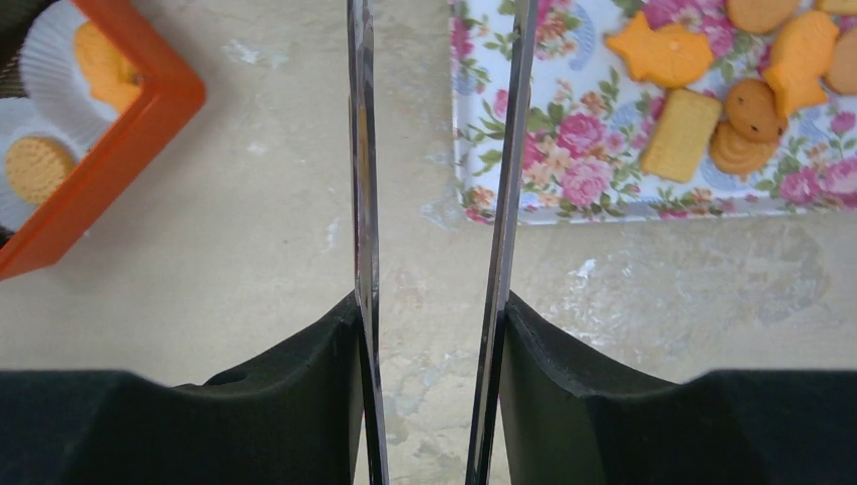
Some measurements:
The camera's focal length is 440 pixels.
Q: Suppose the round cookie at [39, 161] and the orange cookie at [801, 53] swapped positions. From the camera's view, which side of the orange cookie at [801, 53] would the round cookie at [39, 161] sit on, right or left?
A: Right
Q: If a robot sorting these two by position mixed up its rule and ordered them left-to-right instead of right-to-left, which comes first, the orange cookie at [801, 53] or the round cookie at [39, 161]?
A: The round cookie
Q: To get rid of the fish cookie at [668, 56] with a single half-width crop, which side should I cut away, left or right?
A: Right
